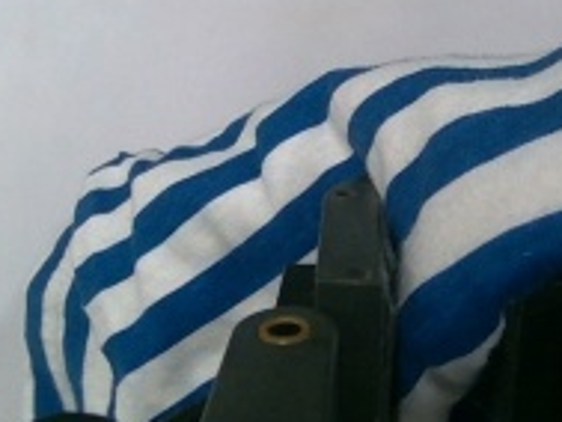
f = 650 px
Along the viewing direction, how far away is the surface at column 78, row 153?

273 mm

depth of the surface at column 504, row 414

80 mm

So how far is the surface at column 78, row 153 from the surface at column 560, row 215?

233 mm

